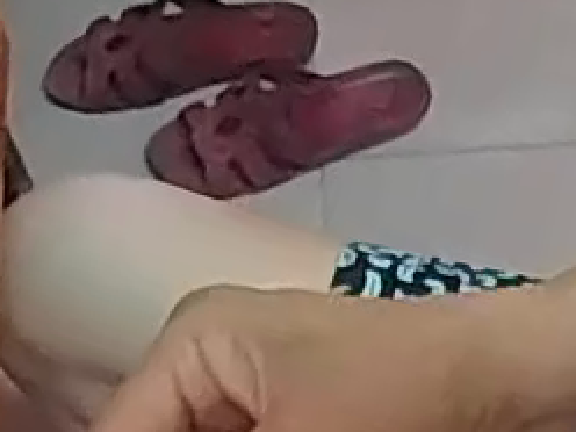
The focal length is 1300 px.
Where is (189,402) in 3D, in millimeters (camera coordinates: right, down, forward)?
(-25, 47, 325)

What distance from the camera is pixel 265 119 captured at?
101.5 centimetres

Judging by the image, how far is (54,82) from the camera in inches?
41.57

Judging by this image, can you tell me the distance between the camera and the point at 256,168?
1024 millimetres

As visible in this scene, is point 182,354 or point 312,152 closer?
point 182,354

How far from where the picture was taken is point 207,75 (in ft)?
3.546

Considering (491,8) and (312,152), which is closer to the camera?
(312,152)

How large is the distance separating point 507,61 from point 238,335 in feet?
3.091

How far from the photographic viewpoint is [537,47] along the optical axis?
1.219 meters

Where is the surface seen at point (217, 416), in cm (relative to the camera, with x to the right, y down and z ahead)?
(-1.8, 5.1, 33.0)

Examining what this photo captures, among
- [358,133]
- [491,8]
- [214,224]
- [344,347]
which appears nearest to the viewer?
[344,347]

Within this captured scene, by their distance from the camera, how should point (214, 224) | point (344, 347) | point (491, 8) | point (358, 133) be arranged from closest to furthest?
1. point (344, 347)
2. point (214, 224)
3. point (358, 133)
4. point (491, 8)

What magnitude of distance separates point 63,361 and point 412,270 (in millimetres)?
154

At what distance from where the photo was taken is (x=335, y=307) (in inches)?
12.69

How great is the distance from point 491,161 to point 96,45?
0.332 metres

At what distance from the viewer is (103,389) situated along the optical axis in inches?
21.86

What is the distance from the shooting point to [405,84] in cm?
102.3

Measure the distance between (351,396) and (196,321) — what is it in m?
0.048

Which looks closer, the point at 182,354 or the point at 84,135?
the point at 182,354

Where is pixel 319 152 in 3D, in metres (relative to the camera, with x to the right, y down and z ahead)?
(0.024, -0.050, 1.022)

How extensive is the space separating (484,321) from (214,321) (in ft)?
0.219

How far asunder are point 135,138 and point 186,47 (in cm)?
8.7

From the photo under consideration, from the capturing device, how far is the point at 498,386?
0.314 meters
